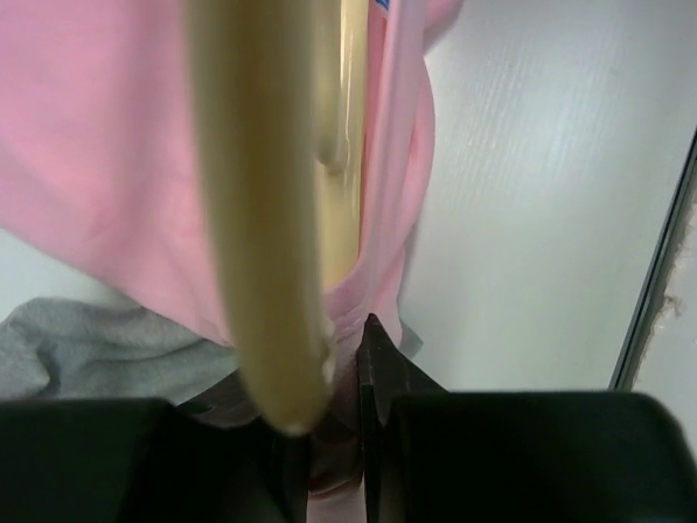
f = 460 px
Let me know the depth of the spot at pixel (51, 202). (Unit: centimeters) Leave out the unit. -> 32.4
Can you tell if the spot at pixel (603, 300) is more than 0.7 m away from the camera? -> nope
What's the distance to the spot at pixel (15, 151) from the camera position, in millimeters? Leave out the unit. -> 322
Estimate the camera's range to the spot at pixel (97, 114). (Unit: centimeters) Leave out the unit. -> 31.4
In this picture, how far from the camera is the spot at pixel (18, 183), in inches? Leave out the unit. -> 12.8
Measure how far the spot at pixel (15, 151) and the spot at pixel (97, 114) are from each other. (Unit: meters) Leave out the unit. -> 0.066
